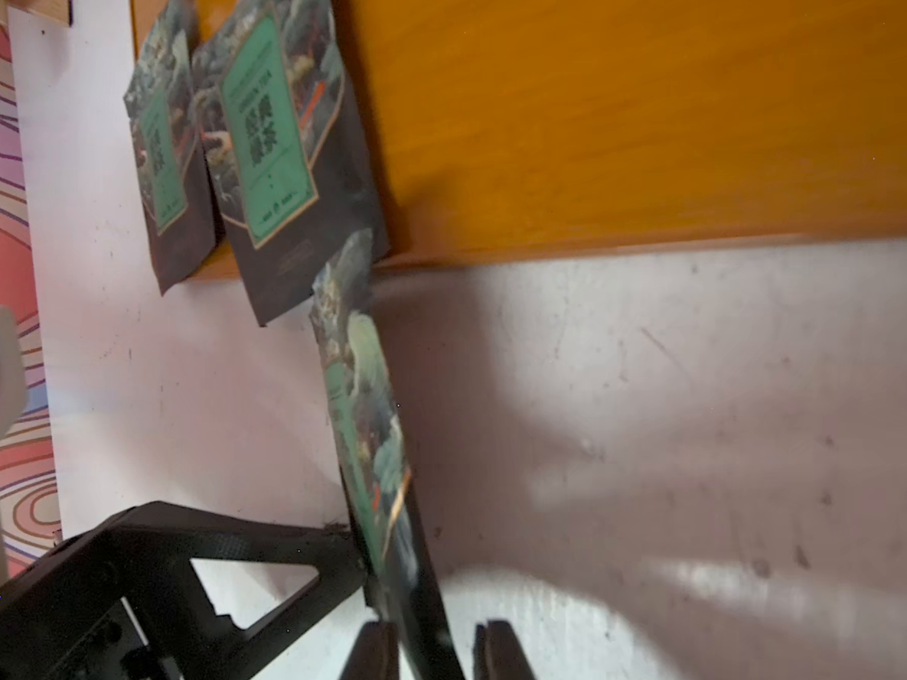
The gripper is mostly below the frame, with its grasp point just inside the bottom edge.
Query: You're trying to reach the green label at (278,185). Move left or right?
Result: left
